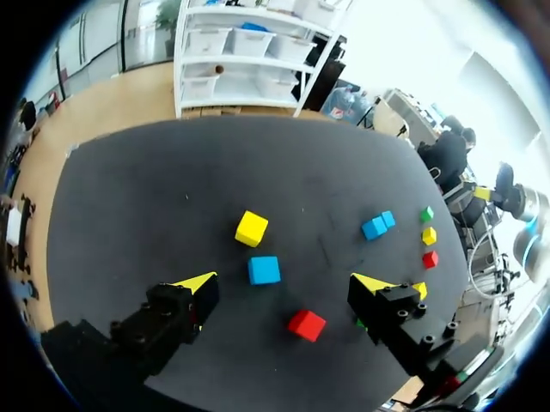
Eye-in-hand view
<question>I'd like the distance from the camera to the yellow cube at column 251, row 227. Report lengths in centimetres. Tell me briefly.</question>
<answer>Depth: 20.9 centimetres.</answer>
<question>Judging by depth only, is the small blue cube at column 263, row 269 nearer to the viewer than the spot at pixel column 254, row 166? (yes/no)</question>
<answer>Yes</answer>
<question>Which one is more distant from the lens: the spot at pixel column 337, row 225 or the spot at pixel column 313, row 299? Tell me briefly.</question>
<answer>Looks like the spot at pixel column 337, row 225.</answer>
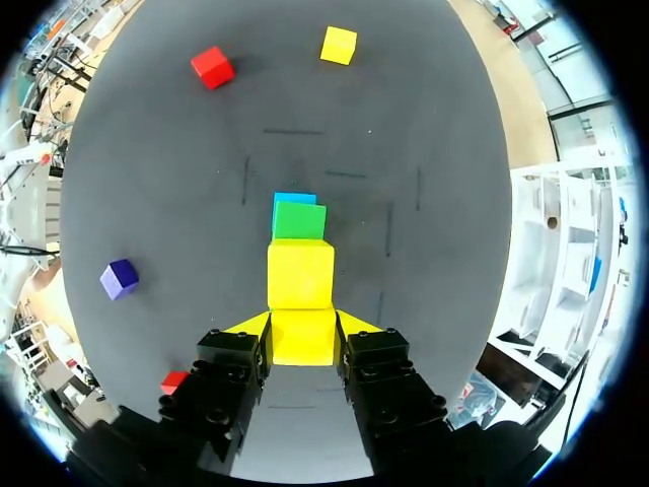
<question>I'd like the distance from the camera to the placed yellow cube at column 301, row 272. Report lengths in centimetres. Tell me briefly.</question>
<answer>Depth: 8.6 centimetres.</answer>
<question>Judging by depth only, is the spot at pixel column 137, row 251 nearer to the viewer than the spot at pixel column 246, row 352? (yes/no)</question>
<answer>No</answer>
